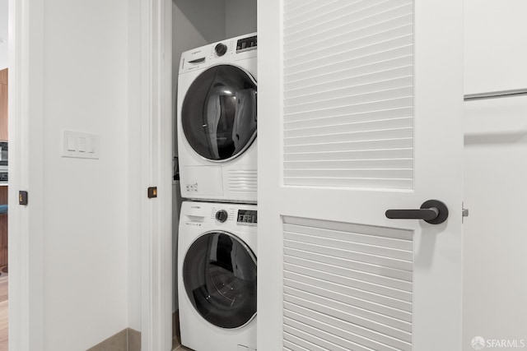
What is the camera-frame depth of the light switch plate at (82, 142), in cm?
117.0
